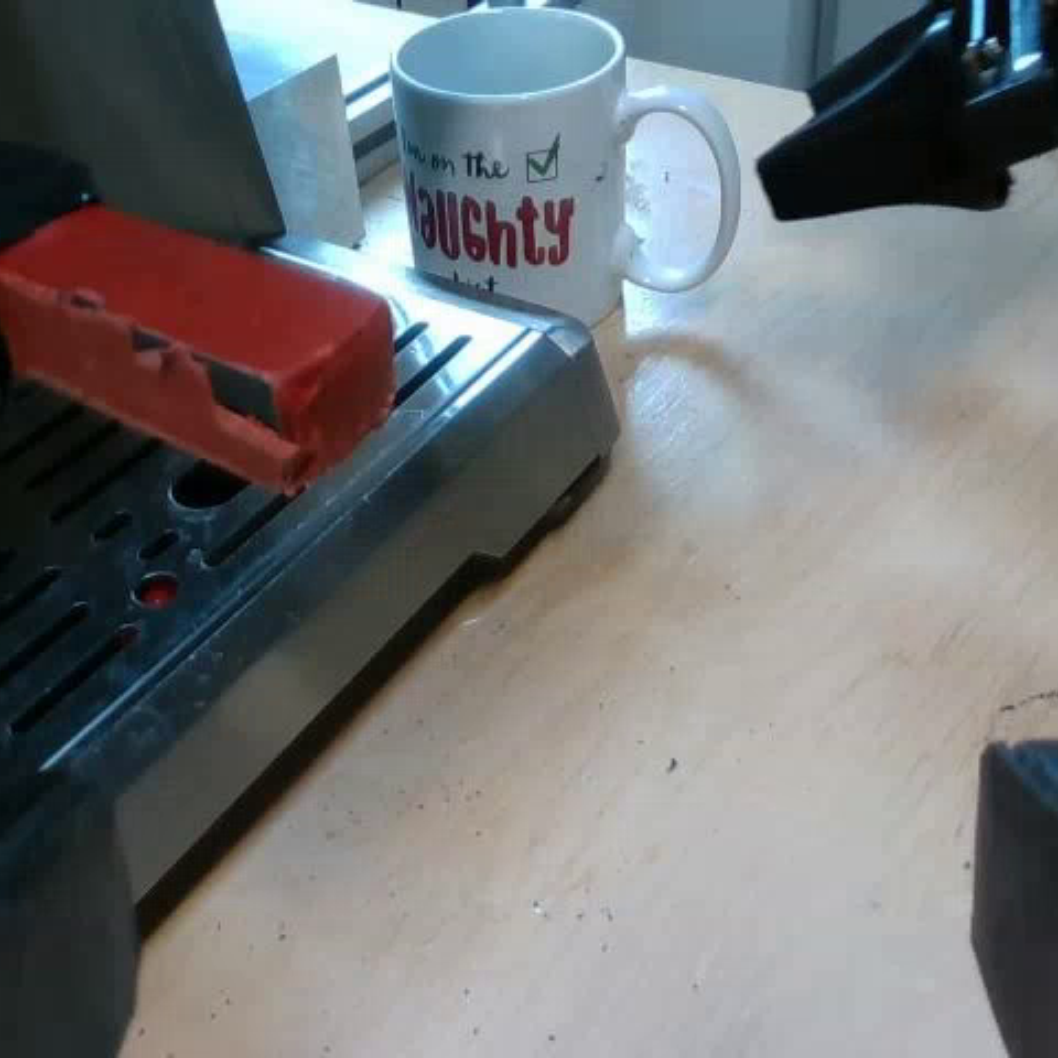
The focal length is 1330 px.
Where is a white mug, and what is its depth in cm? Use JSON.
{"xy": [505, 155], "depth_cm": 44.4}
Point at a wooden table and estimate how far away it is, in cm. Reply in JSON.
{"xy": [803, 640], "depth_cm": 37.6}
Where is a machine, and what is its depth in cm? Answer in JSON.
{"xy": [98, 111], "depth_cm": 37.4}
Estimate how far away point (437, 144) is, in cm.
44.9
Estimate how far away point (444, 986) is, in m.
0.30
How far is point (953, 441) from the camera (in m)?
0.44
